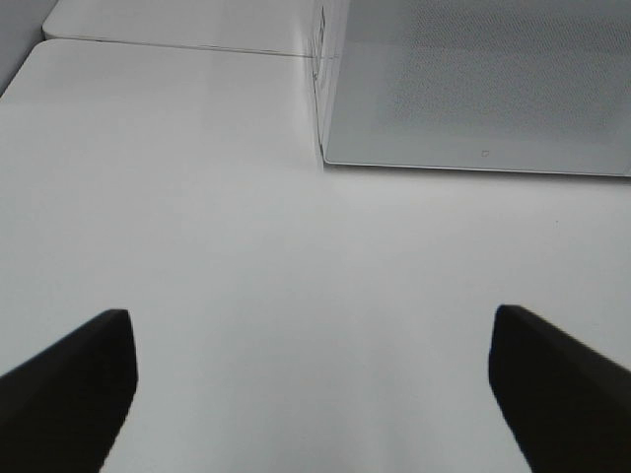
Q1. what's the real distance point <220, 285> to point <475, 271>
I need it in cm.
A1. 23.5 centimetres

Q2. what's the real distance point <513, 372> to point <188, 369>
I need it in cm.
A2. 30.5 centimetres

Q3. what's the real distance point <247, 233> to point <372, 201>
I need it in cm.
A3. 13.5 centimetres

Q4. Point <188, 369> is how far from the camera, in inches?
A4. 14.5 inches

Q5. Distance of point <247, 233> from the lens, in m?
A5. 0.467 metres

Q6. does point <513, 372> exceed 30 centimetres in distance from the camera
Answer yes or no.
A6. no

